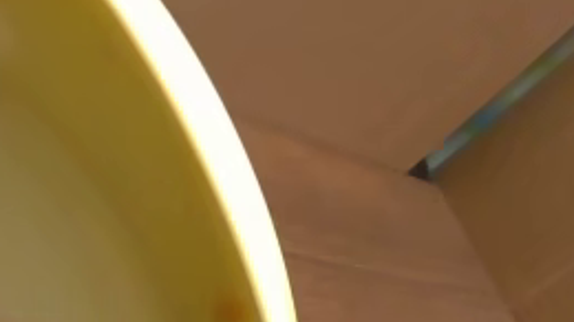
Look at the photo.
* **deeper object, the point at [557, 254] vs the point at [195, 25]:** the point at [557, 254]
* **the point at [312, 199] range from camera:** 0.675m
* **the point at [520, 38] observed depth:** 0.730m
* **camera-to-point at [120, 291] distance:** 0.118m
